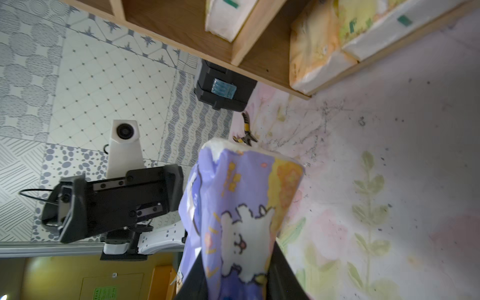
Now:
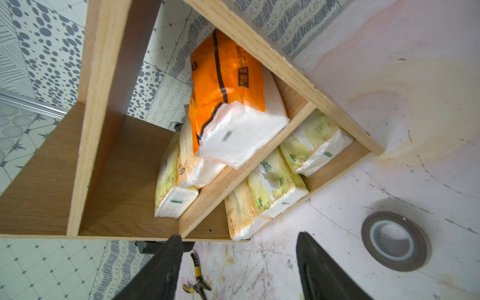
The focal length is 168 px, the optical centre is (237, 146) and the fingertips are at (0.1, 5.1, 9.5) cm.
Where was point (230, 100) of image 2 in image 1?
out of view
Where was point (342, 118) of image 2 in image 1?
out of view
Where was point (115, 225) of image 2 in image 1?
[162, 24]
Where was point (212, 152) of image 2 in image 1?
out of view
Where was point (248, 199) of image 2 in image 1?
[330, 27]
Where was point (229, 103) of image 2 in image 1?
out of view
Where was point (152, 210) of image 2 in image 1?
[203, 21]
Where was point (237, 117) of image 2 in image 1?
out of view
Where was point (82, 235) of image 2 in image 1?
[130, 21]
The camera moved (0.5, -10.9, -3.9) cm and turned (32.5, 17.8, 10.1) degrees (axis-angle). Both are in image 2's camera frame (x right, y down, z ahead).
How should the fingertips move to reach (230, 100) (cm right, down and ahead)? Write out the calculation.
In image 1: out of view, so can't triangulate
Estimated depth ~ 14.1 cm
Right of the camera ~ -0.6 cm
Down from the camera ~ -3.6 cm
Offset = (right, down, depth) - fingertips = (-0.6, -3.6, 14.1) - (0.1, 5.1, 9.5) = (-0.7, -8.7, 4.6) cm
Between the fingers? no
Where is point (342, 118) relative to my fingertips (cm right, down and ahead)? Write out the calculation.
In image 1: out of view, so can't triangulate
Estimated depth ~ 17.2 cm
Right of the camera ~ 10.8 cm
Down from the camera ~ -2.7 cm
Offset = (right, down, depth) - fingertips = (10.8, -2.7, 17.2) - (0.1, 5.1, 9.5) = (10.7, -7.8, 7.7) cm
Between the fingers? no
